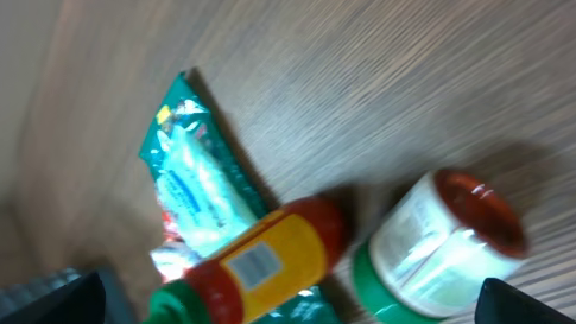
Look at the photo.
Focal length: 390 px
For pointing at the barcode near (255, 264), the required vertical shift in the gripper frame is down.
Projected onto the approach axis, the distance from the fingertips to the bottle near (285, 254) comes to 12.2 cm.
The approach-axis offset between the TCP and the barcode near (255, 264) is 11.0 cm.
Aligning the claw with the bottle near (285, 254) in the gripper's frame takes 0.4 cm to the left and 8.7 cm down.
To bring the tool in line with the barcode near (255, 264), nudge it left.
